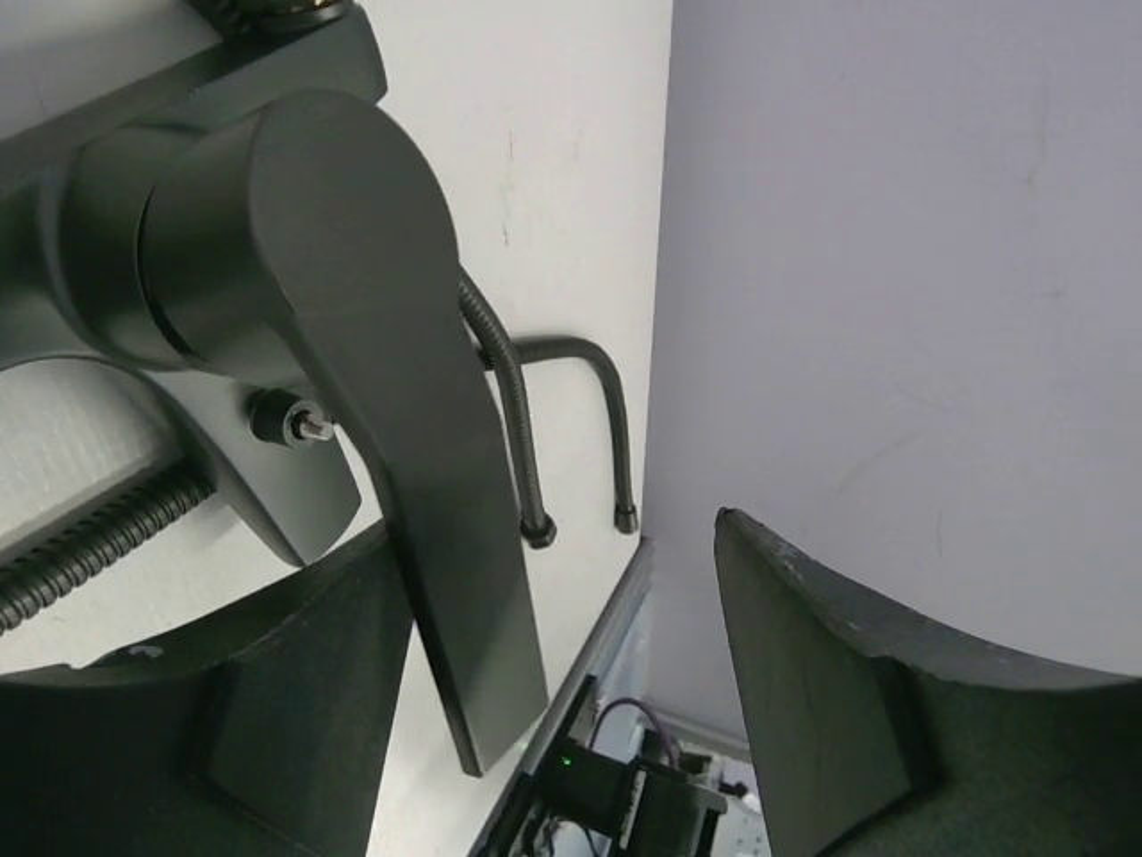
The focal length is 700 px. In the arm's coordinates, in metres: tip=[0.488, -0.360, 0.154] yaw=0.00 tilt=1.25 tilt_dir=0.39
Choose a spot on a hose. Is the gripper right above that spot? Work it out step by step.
Hose: at (482, 320)
Spot straight below the gripper: (230, 447)
Offset right in the image ≈ 0.164 m
Offset up in the image ≈ -0.023 m, after correcting for the viewing angle (in raw pixels, the point is above the landing spot)
Image right, in the arm's axes = (cos(yaw), sin(yaw)) = (cos(0.00), sin(0.00)) = (1.000, 0.000)
Image up, in the arm's axes = (-sin(yaw), cos(yaw)) = (0.000, 1.000)
Move = offset right · image right + offset up · image up = 0.164 · (1.000, 0.000) + (-0.023) · (0.000, 1.000) = (0.164, -0.023) m
Target = tip + move = (0.488, -0.360) + (0.164, -0.023) = (0.652, -0.383) m
Length of the move = √(0.164² + (-0.023)²) = 0.166 m
Lined up (within 0.02 m)? 0.166 ≥ 0.02, so no
